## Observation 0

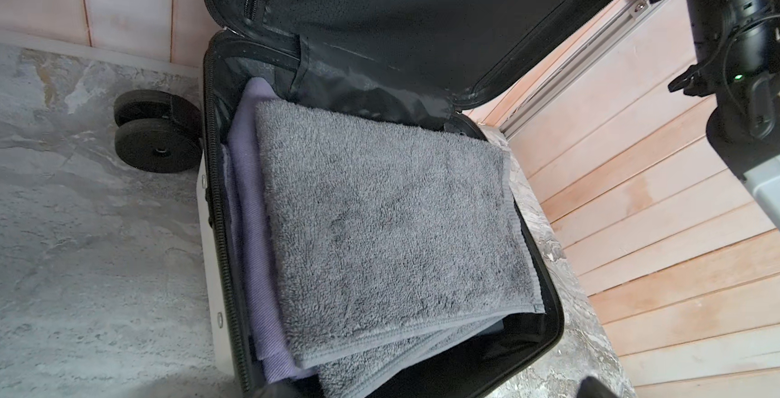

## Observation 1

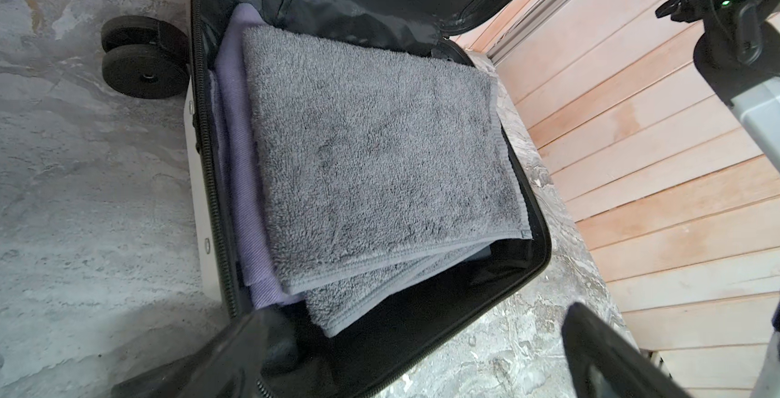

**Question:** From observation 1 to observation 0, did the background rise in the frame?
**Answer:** no

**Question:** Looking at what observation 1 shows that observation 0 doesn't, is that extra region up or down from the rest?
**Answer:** down

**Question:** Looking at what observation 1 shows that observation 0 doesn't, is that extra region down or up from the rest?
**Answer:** down

